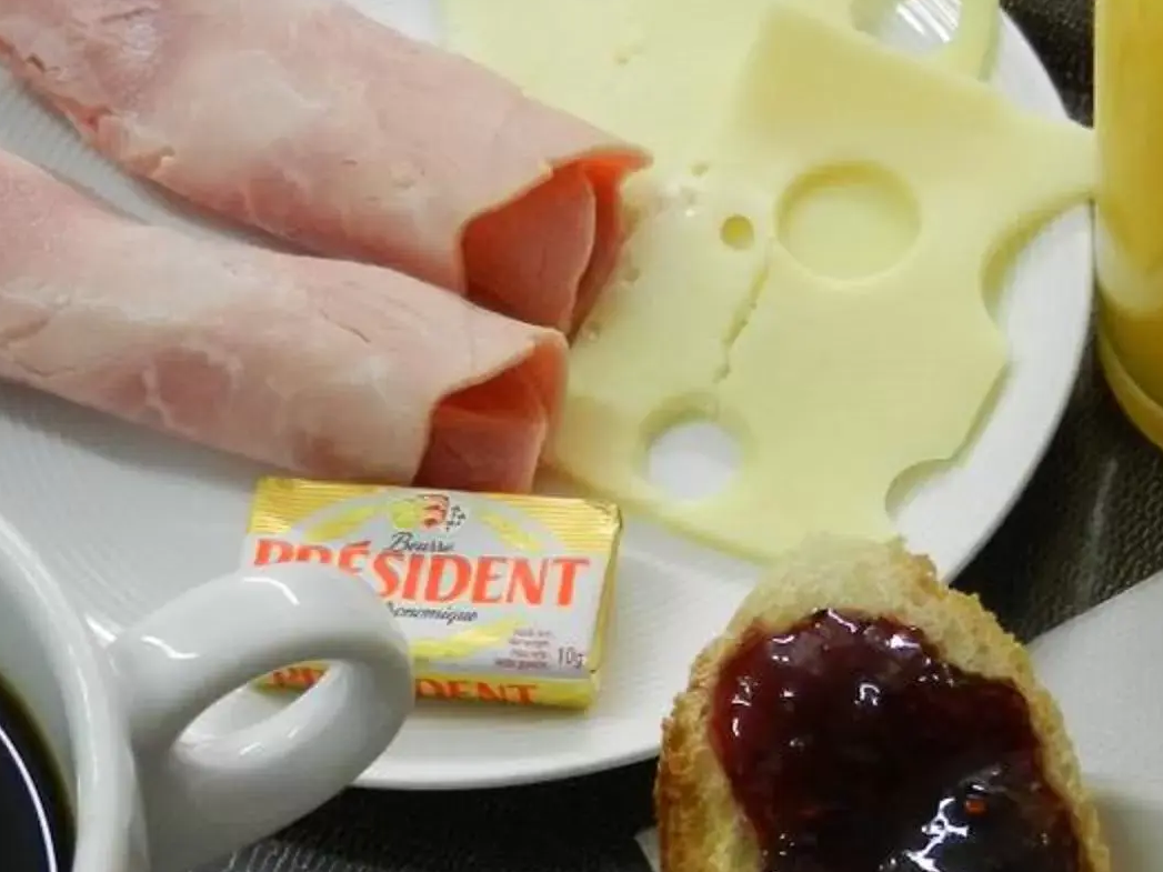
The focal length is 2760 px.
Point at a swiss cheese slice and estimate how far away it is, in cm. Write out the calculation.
Pixel: (820, 288)
Edges: (660, 514), (966, 81)
Size in the image = √((966 − 660)² + (514 − 81)²) = 530 px
Physical size ≈ 7.3 cm
Distance = focal length × physical size / size in the image = 2760 × 7.3 / 530 = 38.0 cm
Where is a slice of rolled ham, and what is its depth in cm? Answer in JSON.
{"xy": [180, 321], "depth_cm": 36.8}
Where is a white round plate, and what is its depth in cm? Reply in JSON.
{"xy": [197, 498], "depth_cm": 36.9}
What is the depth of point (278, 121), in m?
0.389
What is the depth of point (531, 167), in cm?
37.8
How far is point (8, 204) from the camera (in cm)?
37.8
